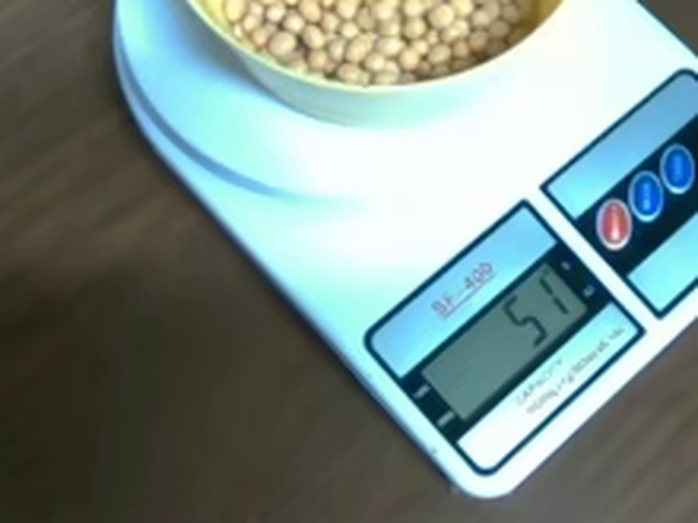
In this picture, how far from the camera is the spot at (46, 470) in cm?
32.0 centimetres

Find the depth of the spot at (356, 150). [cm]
31.1 centimetres

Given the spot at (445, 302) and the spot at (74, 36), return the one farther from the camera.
the spot at (74, 36)

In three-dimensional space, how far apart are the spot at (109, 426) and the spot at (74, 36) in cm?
14.0 centimetres

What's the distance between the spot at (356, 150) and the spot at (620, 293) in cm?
9.2 centimetres

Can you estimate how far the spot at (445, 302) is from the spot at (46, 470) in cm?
13.0 centimetres

